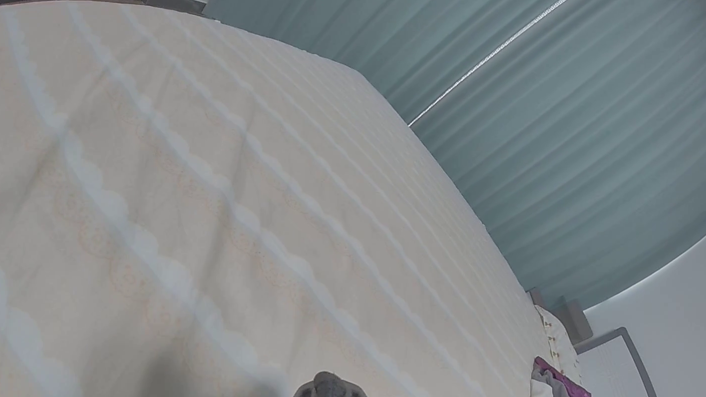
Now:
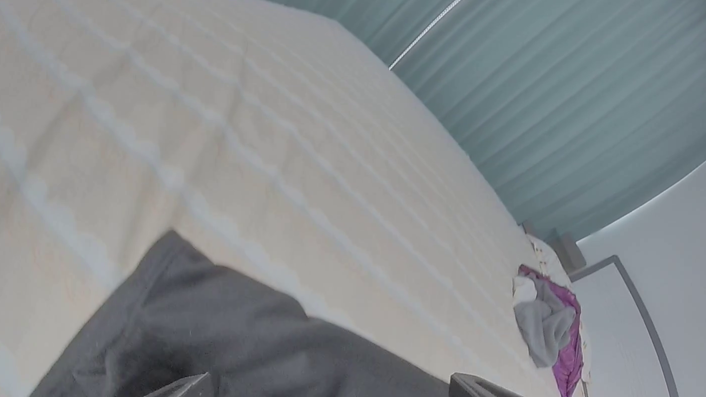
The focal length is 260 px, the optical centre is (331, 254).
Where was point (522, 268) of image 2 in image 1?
[537, 362]
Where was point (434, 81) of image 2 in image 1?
[453, 141]
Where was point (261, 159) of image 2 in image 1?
[260, 351]
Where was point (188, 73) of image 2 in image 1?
[154, 175]
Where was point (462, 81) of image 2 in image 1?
[482, 143]
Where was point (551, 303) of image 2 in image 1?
out of view
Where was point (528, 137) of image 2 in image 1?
[544, 204]
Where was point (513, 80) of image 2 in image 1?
[533, 145]
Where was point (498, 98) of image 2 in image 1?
[516, 163]
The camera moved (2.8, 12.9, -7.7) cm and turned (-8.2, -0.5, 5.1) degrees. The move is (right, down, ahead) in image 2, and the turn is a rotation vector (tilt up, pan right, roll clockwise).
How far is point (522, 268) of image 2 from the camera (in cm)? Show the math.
Same point in image 1: (537, 362)
Lens distortion: too large to triangulate
Estimated depth ≈ 71.3 cm
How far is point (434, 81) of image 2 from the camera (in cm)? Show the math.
Same point in image 1: (453, 141)
Lens distortion: too large to triangulate
Estimated depth ≈ 122.9 cm
